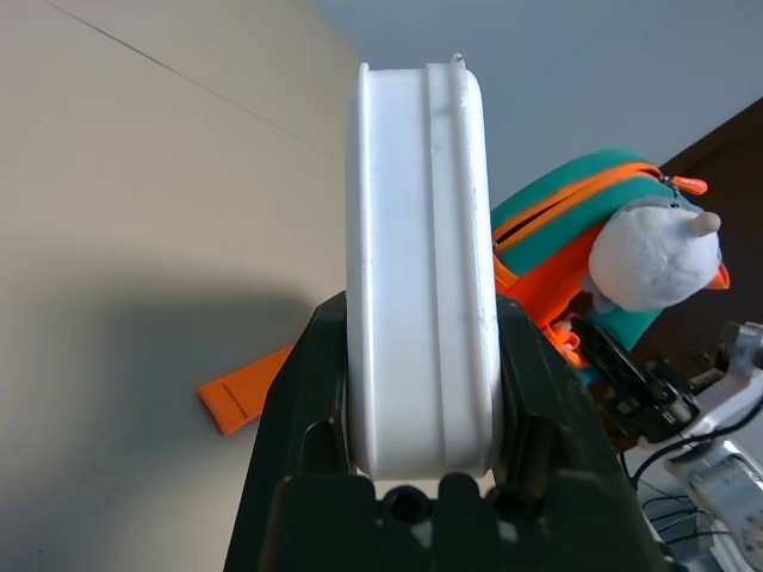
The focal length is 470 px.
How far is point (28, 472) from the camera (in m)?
0.16
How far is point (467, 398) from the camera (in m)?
0.08
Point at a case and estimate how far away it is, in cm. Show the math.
Pixel: (416, 238)
Edge pixels: (415, 69), (426, 478)
Size in the image = √((426 − 415)² + (478 − 69)²) = 409 px
True size ≈ 8.1 cm
Depth = focal length × true size / size in the image = 470 × 8.1 / 409 = 9.3 cm
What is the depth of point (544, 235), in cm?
39.2
